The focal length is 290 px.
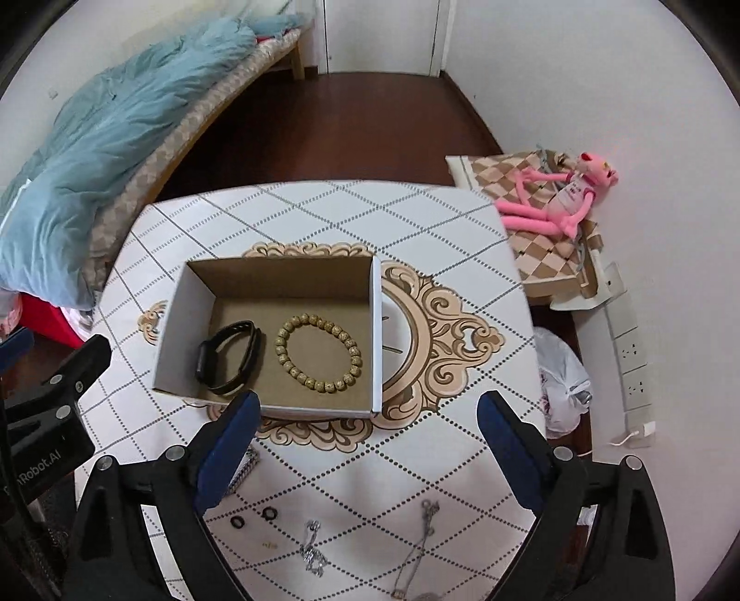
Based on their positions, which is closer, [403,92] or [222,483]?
[222,483]

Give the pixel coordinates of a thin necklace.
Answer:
[416, 550]

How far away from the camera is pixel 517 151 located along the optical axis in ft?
2.893

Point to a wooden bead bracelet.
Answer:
[319,351]

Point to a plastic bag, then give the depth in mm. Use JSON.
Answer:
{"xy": [561, 370], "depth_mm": 532}

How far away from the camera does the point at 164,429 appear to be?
21.5cm

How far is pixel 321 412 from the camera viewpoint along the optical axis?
172mm

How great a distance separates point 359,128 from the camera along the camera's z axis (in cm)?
115.8

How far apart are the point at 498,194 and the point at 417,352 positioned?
1.991ft

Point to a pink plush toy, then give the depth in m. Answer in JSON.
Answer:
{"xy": [555, 198], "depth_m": 0.570}

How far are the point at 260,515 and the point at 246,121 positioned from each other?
1725 millimetres

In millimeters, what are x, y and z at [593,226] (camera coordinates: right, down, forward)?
(567, -221, 528)

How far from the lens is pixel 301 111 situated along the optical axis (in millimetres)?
1253

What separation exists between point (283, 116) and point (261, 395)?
1559 millimetres

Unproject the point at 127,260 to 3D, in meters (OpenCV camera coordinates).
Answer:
(-0.354, -0.077, 0.300)

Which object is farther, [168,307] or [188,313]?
[188,313]

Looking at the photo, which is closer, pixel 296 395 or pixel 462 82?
pixel 296 395

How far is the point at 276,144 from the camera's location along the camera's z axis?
109.6 cm

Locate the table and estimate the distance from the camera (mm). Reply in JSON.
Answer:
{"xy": [323, 213], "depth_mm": 328}

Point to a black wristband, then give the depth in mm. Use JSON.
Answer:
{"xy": [227, 358], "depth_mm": 248}

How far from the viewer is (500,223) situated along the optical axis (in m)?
0.330

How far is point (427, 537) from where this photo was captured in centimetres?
18.6

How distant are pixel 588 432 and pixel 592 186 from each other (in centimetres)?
62.6
